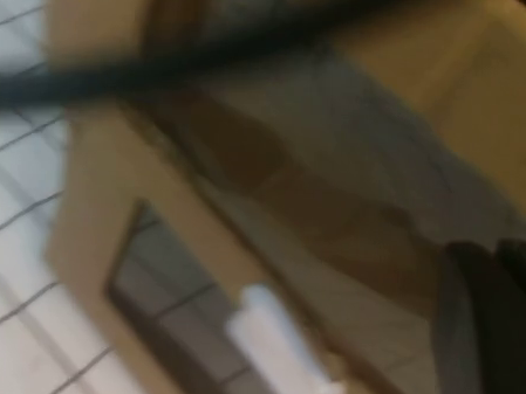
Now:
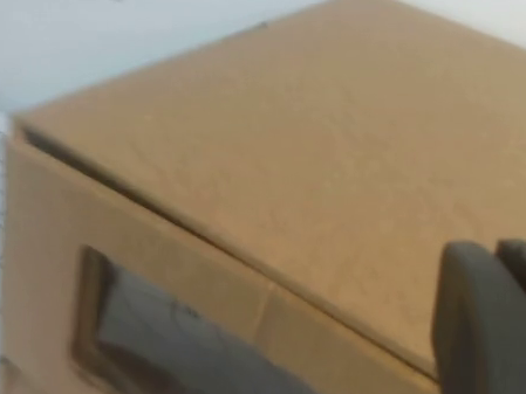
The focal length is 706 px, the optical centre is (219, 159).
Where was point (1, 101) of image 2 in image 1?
out of view
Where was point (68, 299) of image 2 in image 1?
[156, 6]
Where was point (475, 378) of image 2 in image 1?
on the gripper
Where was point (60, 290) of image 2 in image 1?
out of view
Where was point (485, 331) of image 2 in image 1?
on the gripper
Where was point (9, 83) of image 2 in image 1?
out of view
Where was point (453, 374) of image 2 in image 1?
on the gripper
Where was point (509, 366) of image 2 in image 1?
on the gripper
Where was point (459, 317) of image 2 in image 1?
on the gripper
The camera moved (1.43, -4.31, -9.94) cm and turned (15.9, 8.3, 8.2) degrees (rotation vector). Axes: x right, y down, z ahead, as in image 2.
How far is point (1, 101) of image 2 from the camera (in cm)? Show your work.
In image 1: out of view, so can't triangulate
Depth ≈ 84.8 cm
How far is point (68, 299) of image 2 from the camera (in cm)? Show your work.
In image 1: (156, 6)
Lens distortion: small
Corrected for the turn = (156, 6) rotated by (-15.9, -8.3, -8.2) degrees = (45, 221)
Shift in y = 221 - 299 = -78 px
Pixels from centre = 221 - 159 = 62 px
Depth = (focal length × move down - pixels from centre × move ahead) / shift = (706 × (-4.31) - 62 × (-9.94)) / (-78) = (-3042.86 - (-616.28)) / (-78) = -2426.58 / (-78) = 31.1 cm
